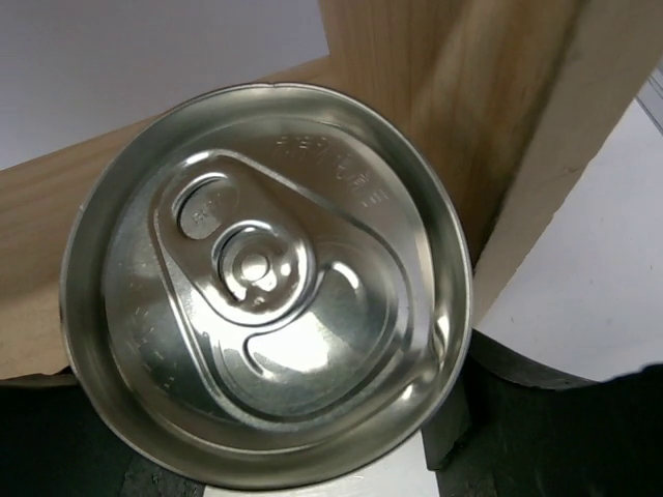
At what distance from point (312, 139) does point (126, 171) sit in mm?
40

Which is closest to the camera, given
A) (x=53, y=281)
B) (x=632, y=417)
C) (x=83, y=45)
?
(x=632, y=417)

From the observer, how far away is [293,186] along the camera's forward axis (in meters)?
0.084

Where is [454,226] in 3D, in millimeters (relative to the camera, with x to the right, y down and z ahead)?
(22, -4, 78)

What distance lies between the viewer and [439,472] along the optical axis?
0.094 m

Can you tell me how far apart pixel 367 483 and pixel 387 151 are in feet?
1.169

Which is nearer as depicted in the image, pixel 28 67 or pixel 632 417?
pixel 632 417

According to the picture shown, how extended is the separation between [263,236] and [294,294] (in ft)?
0.043

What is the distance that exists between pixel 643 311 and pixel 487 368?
39.5 cm

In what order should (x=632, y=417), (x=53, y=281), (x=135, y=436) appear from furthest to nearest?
(x=53, y=281)
(x=135, y=436)
(x=632, y=417)

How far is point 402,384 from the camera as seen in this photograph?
0.077 m

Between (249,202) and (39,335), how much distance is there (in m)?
0.209

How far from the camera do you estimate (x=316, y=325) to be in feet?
0.255

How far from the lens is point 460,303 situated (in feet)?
0.255

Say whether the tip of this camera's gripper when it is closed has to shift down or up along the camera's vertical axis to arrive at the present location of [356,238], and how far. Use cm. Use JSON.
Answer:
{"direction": "up", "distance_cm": 2.0}

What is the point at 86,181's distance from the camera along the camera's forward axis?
0.250m

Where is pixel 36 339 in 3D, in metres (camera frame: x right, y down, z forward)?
(-0.165, 0.051, 0.220)

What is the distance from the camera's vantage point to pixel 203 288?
0.258 ft

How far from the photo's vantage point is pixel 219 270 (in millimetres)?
80

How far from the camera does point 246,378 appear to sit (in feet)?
0.250

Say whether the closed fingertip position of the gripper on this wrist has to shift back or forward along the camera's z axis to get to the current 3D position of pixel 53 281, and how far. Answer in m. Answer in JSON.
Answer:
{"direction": "forward", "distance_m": 0.083}

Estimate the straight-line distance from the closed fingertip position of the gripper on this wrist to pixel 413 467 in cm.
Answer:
27.9

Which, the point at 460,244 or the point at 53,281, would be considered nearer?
the point at 460,244

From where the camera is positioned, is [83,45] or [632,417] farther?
[83,45]

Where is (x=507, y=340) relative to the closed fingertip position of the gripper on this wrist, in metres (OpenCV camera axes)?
(0.163, 0.070, 0.234)

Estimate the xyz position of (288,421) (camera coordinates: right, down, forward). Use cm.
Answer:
(-0.9, 3.2, 7.4)

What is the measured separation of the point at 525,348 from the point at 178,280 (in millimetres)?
373
